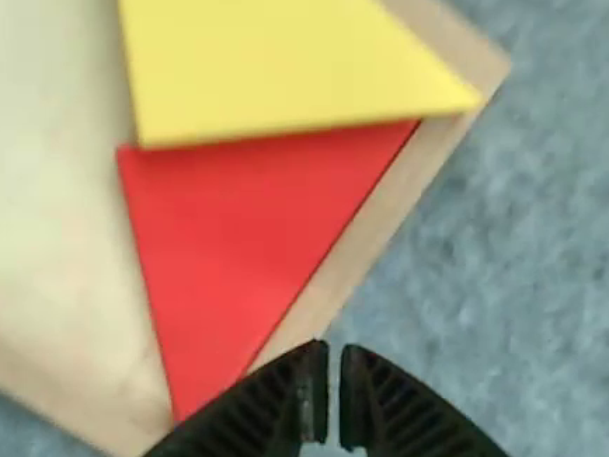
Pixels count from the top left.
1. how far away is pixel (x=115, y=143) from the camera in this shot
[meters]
0.144 meters
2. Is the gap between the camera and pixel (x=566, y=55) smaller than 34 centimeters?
yes
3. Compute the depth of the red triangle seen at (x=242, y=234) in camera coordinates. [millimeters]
139 millimeters
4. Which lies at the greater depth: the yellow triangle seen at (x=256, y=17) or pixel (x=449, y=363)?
pixel (x=449, y=363)
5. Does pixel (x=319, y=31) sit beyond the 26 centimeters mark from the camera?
no
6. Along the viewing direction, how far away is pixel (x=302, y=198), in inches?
5.4 inches
